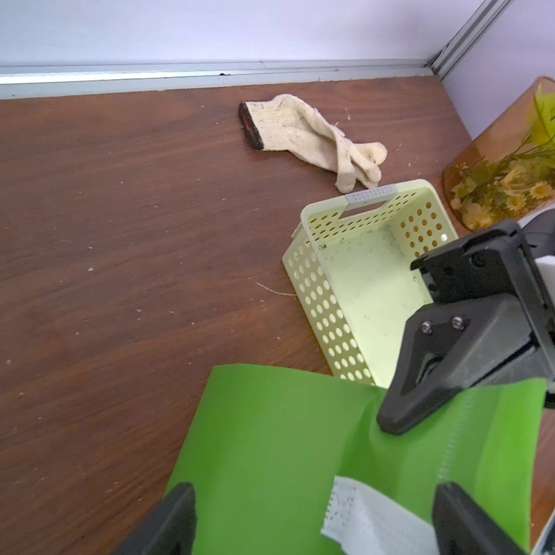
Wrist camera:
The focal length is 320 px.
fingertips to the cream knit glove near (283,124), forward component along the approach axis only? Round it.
42 cm

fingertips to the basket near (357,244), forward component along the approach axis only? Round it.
37 cm

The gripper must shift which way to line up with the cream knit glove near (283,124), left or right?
left

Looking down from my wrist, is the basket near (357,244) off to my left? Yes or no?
no

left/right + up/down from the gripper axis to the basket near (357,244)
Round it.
6 cm to the right / 4 cm down

